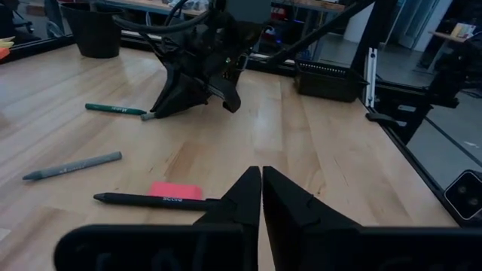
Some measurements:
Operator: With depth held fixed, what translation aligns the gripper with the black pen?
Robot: 0.127 m to the left, then 0.076 m down
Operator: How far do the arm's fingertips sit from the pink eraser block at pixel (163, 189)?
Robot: 0.167 m
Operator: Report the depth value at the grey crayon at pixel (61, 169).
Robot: 0.251 m
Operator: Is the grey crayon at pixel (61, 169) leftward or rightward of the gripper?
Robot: left
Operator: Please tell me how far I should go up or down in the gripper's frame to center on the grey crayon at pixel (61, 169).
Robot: 0.061 m down
